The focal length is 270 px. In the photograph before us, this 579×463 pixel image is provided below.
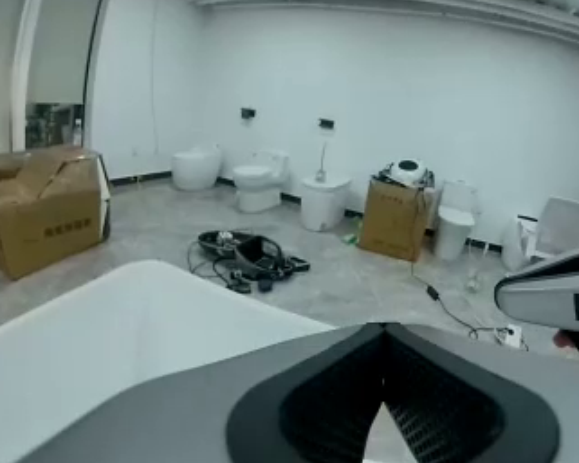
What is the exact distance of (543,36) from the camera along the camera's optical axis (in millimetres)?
1581

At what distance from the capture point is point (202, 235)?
2266 millimetres

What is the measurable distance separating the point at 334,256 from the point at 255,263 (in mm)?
698

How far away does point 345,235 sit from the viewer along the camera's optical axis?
2.807 metres

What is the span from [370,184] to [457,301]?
121.8cm

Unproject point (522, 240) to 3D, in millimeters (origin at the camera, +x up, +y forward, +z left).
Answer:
(-142, 1747, -1910)

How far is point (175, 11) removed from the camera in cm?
312.0

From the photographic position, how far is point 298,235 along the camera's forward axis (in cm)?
273.8

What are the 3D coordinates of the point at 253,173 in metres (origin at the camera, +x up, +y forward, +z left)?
(0.611, 2.986, 0.401)

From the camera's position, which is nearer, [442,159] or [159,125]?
[442,159]

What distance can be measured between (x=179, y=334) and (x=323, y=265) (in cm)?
149.8

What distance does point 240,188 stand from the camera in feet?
10.085

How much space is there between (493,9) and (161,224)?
3.825m

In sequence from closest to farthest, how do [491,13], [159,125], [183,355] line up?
[183,355], [491,13], [159,125]

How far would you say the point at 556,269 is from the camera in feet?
0.432

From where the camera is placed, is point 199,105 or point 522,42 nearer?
point 522,42

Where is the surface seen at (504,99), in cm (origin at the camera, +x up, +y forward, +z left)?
(138.6, 204.7, -219.6)

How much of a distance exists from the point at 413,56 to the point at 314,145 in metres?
1.587

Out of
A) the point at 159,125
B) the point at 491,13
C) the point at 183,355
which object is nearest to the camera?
the point at 183,355

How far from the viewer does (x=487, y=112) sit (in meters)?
2.179

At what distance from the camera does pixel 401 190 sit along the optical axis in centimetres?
214.2

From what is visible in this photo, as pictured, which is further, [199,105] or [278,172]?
[199,105]

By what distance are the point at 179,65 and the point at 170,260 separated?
9.742ft
